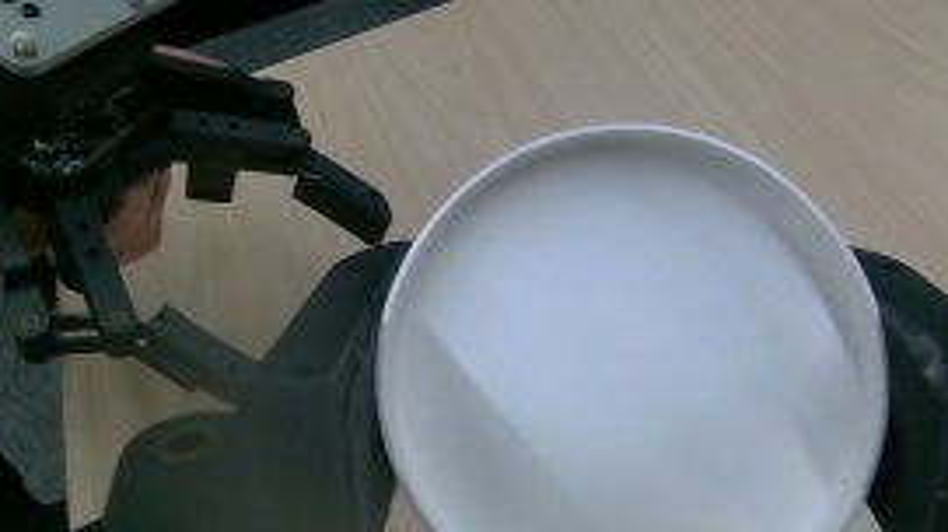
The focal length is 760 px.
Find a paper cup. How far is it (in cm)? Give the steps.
Pixel: (631, 372)
Opposite edges: (379, 379), (883, 379)
Apparent span = 883 - 379 = 504 px
Real span ≈ 5.3 cm
Depth = focal length * real span / apparent span = 760 * 5.3 / 504 = 8.0 cm
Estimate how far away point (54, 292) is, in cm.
22.6
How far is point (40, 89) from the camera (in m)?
0.214
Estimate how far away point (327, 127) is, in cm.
45.5
